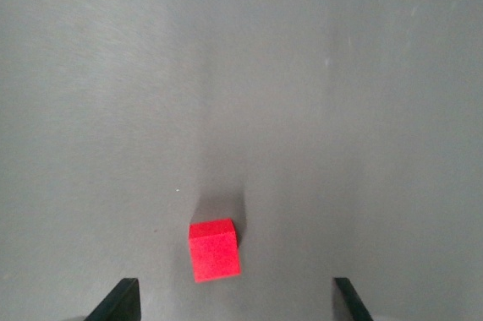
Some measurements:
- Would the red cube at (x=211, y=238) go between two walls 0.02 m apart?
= nope
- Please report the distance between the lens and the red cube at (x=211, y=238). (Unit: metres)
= 0.235
